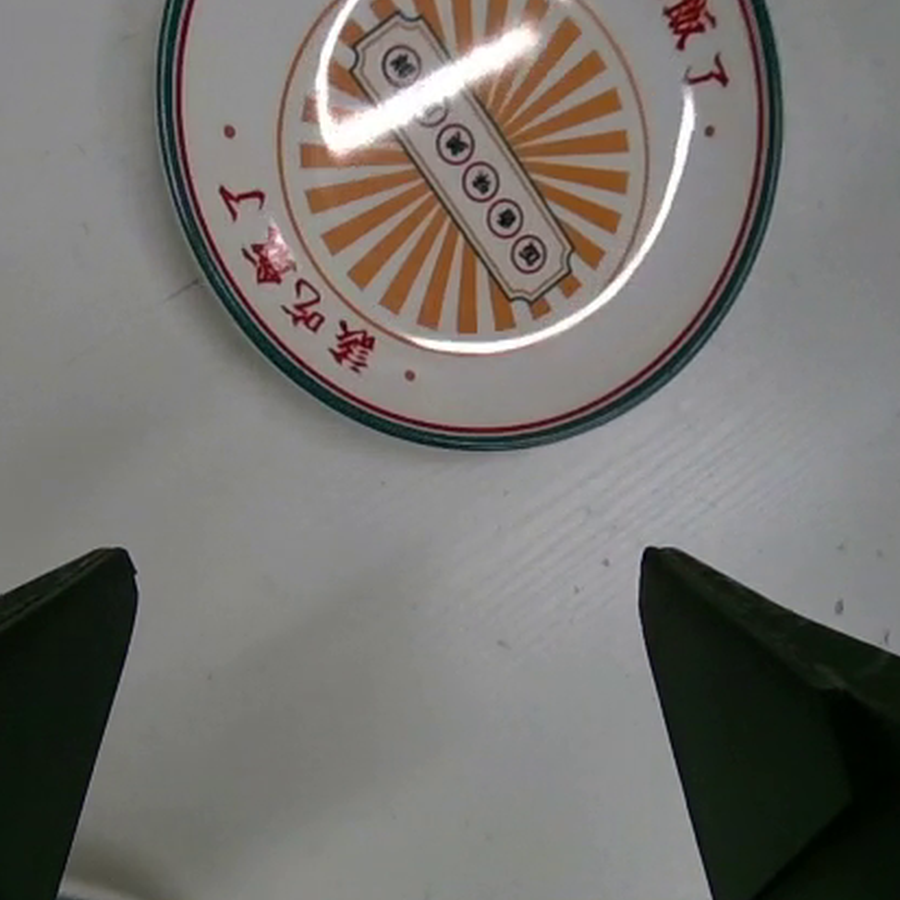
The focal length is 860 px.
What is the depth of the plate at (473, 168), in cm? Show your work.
Actual span ≈ 17.6 cm
Edge pixels: (173, 193), (772, 193)
Apparent span = 772 - 173 = 599 px
Depth = focal length × actual span / apparent span = 860 × 17.6 / 599 = 25.3 cm
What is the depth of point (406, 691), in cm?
27.2
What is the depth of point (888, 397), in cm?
30.0
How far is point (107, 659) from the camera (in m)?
0.14
